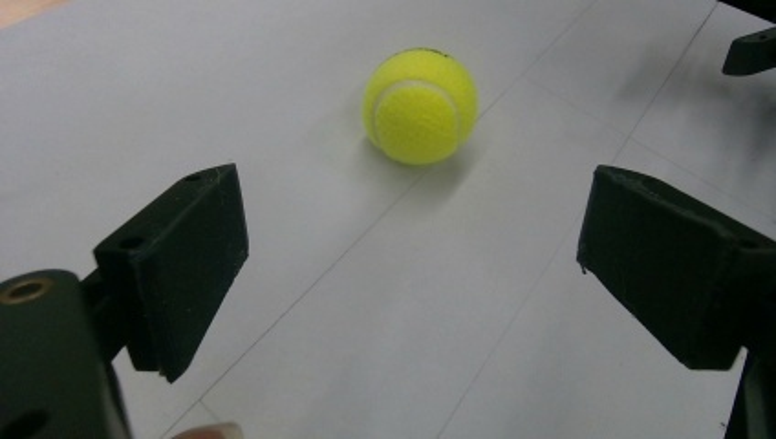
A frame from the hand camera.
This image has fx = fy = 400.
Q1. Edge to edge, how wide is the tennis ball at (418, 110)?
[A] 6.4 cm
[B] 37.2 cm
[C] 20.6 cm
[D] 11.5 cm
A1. A

